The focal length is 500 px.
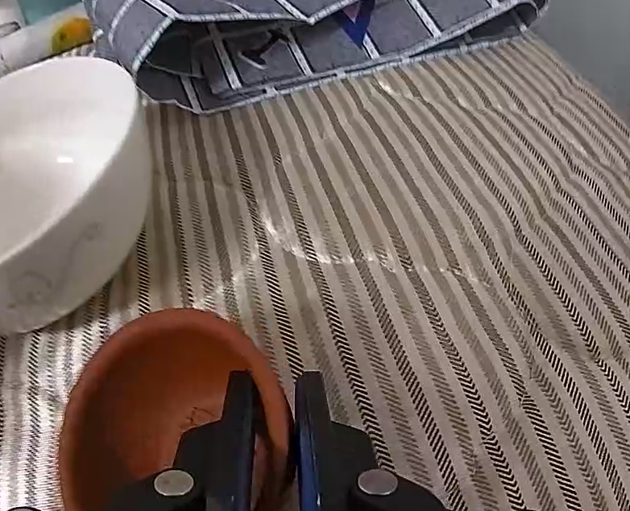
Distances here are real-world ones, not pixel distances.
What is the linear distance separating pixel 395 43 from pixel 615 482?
0.239 m

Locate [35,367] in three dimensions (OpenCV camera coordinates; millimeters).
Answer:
(-104, 42, 161)

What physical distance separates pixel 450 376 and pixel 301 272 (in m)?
0.065

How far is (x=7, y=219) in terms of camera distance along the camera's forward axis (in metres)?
0.190

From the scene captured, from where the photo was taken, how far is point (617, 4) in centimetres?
31.3

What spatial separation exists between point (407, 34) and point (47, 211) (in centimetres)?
21.1

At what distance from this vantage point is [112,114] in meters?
0.172

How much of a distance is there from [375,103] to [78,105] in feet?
0.461

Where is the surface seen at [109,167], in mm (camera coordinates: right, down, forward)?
(-60, -26, 135)

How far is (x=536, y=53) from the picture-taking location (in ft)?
0.866

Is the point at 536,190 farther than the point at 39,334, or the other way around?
the point at 536,190

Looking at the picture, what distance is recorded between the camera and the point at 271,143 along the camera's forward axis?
0.223m

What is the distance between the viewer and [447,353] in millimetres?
155

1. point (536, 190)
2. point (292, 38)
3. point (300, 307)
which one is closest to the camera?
point (300, 307)

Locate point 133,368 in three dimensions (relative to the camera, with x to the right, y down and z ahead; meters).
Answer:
(-0.047, 0.029, 0.121)

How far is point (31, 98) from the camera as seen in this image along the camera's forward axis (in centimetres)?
18.8

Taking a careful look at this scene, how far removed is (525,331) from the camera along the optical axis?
0.157 meters

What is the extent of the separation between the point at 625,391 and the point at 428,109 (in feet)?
0.519

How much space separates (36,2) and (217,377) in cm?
36.3

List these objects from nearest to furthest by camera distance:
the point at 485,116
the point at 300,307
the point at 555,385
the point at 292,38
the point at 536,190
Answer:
the point at 555,385 → the point at 300,307 → the point at 536,190 → the point at 485,116 → the point at 292,38

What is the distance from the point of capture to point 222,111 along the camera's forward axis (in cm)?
24.3

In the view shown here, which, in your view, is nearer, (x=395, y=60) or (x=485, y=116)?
(x=485, y=116)
